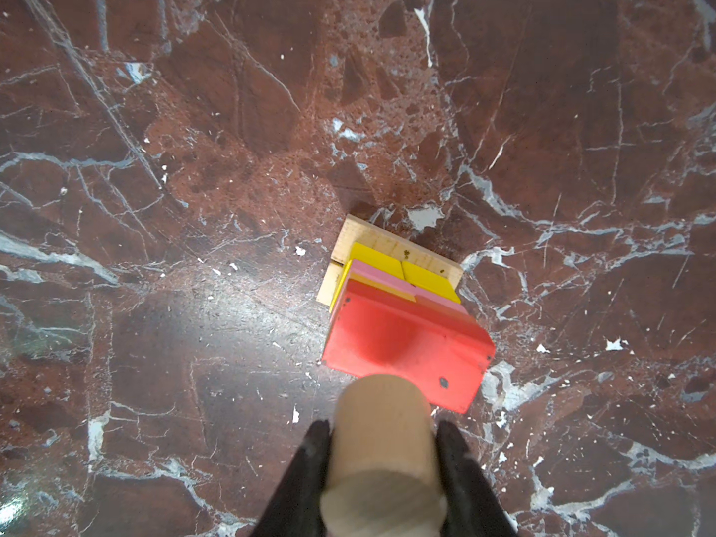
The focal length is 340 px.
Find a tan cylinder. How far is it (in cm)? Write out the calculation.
Pixel: (383, 498)
Edges: (329, 458), (437, 458)
Apparent size = 437 - 329 = 108 px
Physical size ~ 2.6 cm
Distance from the camera = focal length * physical size / apparent size = 340 * 2.6 / 108 = 8.2 cm
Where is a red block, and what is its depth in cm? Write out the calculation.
Pixel: (389, 335)
Edges: (331, 318), (484, 371)
Apparent size = sqrt((484 - 331)**2 + (371 - 318)**2) = 162 px
Physical size ~ 6.1 cm
Distance from the camera = focal length * physical size / apparent size = 340 * 6.1 / 162 = 12.8 cm
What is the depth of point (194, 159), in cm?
19.2
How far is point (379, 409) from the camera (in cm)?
8.8
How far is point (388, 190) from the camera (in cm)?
19.9
